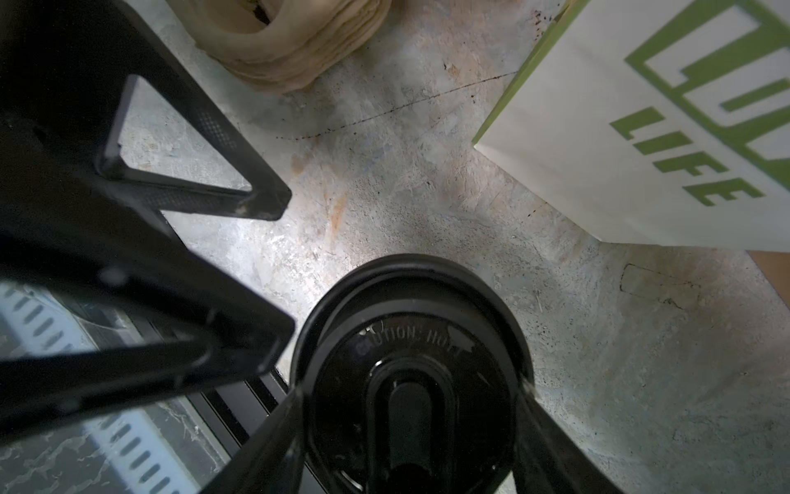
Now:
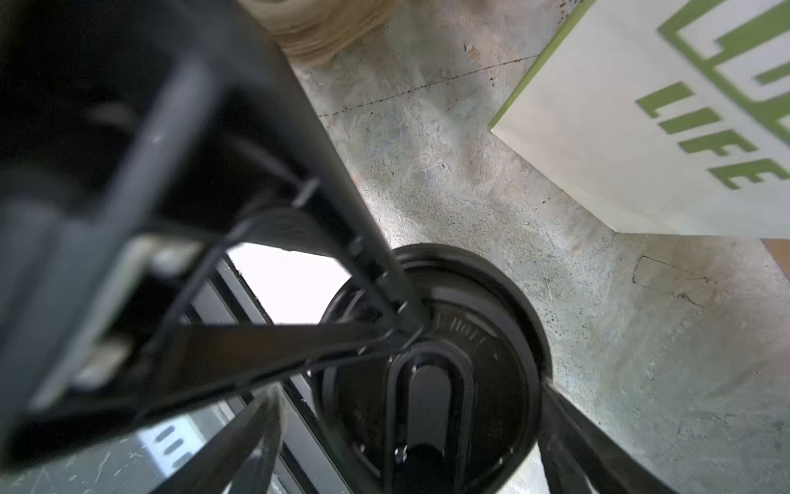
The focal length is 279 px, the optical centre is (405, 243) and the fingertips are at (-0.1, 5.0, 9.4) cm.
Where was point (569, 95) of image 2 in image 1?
[548, 114]
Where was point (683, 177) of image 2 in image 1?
[660, 193]
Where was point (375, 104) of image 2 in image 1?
[358, 124]
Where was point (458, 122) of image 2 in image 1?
[441, 140]
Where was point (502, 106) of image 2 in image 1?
[484, 122]
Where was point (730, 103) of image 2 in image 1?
[699, 128]
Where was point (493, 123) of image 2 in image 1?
[476, 139]
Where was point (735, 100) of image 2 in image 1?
[704, 125]
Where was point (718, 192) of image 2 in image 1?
[694, 208]
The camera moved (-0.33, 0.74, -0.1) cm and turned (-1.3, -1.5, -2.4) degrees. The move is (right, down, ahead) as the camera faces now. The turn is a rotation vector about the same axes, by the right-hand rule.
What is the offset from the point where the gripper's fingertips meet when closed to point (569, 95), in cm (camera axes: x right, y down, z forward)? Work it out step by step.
In image 1: (548, 114)
Lens distortion: small
With the camera's turn undone = (548, 114) rotated by (1.3, 1.5, 2.4) degrees = (565, 111)
Disparity in y = 111 − 95 = 16 px
Pixels from centre = 111 − 243 = -132 px
Depth = (focal length × move down − pixels from centre × move ahead) / disparity = (279 × 0.74 − (-132) × (-0.1)) / 16 = (206.46 − 13.2) / 16 = 193.26 / 16 = 12.1 cm
Right of the camera ≈ 7.1 cm
Down from the camera ≈ -6.0 cm
Offset = (right, down, depth) − fingertips = (7.1, -6.0, 12.1) − (-0.1, 5.0, 9.4) = (7.2, -11.0, 2.7) cm
Would the fingertips close on that exact spot? no
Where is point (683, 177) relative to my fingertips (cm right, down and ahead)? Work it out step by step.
In image 1: (660, 193)
Lens distortion: small
With the camera's turn undone = (660, 193) rotated by (1.3, 1.5, 2.4) degrees = (677, 196)
Disparity in y = 196 − 177 = 19 px
Pixels from centre = 196 − 243 = -47 px
Depth = (focal length × move down − pixels from centre × move ahead) / disparity = (279 × 0.74 − (-47) × (-0.1)) / 19 = (206.46 − 4.7) / 19 = 201.76 / 19 = 10.6 cm
Right of the camera = (x − centre x) × depth / focal length = (683 − 405) × 10.6 / 279 = 10.6 cm
Down from the camera = (y − centre y) × depth / focal length = (177 − 243) × 10.6 / 279 = -2.5 cm
Offset = (right, down, depth) − fingertips = (10.6, -2.5, 10.6) − (-0.1, 5.0, 9.4) = (10.7, -7.5, 1.2) cm
Would the fingertips close on that exact spot? no
